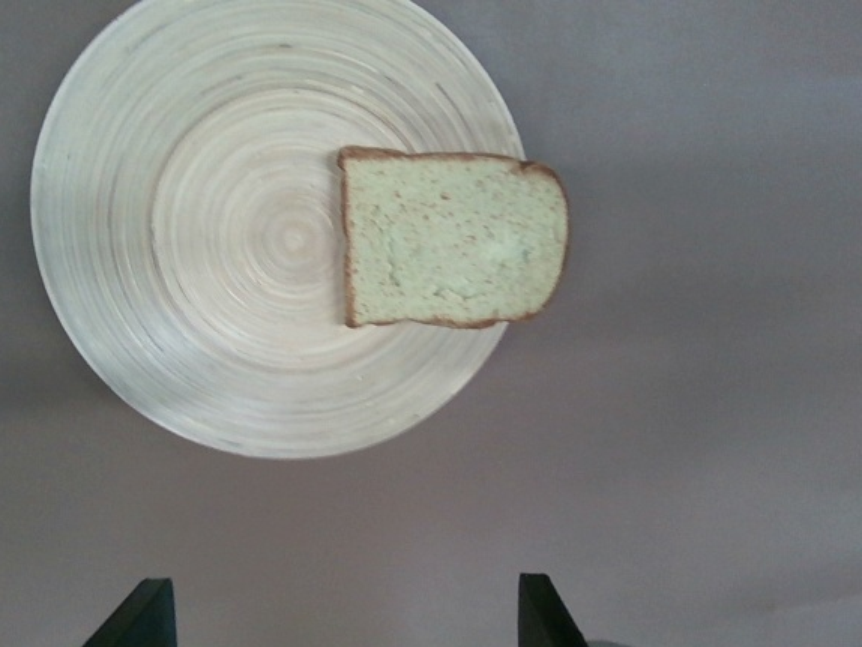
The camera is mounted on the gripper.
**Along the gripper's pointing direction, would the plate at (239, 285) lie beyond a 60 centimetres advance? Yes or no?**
no

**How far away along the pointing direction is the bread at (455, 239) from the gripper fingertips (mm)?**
219 millimetres

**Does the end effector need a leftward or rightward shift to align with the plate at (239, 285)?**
left

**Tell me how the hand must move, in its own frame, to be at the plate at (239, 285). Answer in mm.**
left by 89 millimetres, up by 96 millimetres, forward by 239 millimetres

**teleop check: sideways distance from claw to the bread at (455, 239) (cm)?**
right by 5.4 centimetres

